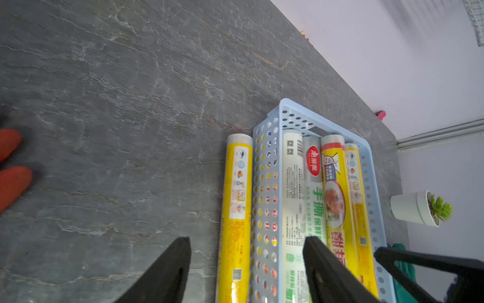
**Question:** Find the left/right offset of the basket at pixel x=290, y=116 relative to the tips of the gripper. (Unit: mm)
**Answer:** That's 74 mm to the right.

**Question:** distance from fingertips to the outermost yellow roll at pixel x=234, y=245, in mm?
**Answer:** About 120 mm straight-line.

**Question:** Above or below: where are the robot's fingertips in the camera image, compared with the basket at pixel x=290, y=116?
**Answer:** In the camera image, the robot's fingertips are below the basket at pixel x=290, y=116.

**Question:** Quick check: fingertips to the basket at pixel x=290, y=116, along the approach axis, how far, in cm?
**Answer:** 20.0 cm ahead.

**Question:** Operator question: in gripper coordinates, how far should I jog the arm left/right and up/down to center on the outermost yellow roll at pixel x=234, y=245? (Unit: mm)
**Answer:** Move 11 mm to the left and 97 mm down.

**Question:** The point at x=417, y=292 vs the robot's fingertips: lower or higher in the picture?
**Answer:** In the picture, the point at x=417, y=292 appears lower than the robot's fingertips.

